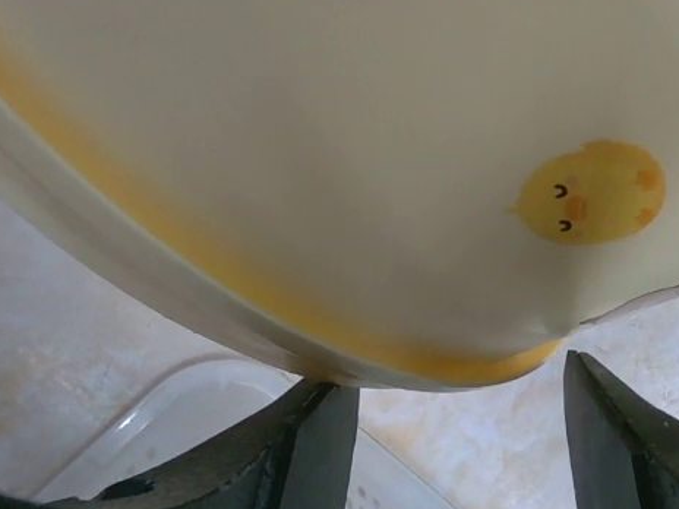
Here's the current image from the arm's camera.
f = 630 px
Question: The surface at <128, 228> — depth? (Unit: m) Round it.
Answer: 0.09 meters.

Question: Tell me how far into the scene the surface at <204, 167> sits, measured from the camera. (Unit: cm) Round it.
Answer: 9 centimeters.

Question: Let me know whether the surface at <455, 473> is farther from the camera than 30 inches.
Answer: No.

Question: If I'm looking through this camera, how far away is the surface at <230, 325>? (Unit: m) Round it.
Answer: 0.10 meters.

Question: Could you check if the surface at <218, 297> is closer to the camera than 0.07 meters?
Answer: No.

